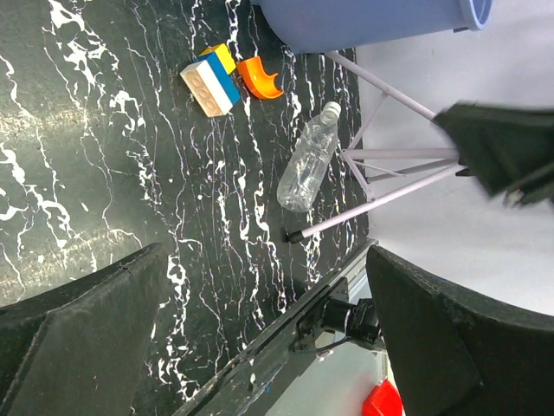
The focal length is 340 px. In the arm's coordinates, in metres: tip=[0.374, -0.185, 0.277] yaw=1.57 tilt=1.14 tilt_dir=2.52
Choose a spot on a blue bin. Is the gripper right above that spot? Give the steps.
Blue bin: at (308, 25)
Where the gripper would land: (49, 223)
Gap right in the image ≈ 0.286 m
Gap up in the image ≈ 0.260 m
Image right, in the arm's axes = (cos(yaw), sin(yaw)) = (cos(1.57), sin(1.57)) = (0.001, 1.000)
Image up, in the arm's axes = (-sin(yaw), cos(yaw)) = (-1.000, 0.001)
Move = gap right × image right + gap up × image up = 0.286 × (0.001, 1.000) + 0.260 × (-1.000, 0.001) = (-0.260, 0.286) m
Goal = tip + move = (0.374, -0.185) + (-0.260, 0.286) = (0.114, 0.101) m
Length of the move = √((-0.260)² + 0.286²) = 0.387 m
Lined up (within 0.02 m)? 0.387 ≥ 0.02, so no
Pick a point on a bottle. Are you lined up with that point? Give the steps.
Bottle: at (300, 181)
Where the gripper would land: (49, 223)
Gap right in the image ≈ 0.331 m
Gap up in the image ≈ 0.049 m
Image right, in the arm's axes = (cos(yaw), sin(yaw)) = (cos(1.57), sin(1.57)) = (0.001, 1.000)
Image up, in the arm's axes = (-sin(yaw), cos(yaw)) = (-1.000, 0.001)
Move = gap right × image right + gap up × image up = 0.331 × (0.001, 1.000) + 0.049 × (-1.000, 0.001) = (-0.049, 0.331) m
Goal = tip + move = (0.374, -0.185) + (-0.049, 0.331) = (0.325, 0.146) m
Length of the move = √((-0.049)² + 0.331²) = 0.335 m
Lined up (within 0.02 m)? 0.335 ≥ 0.02, so no
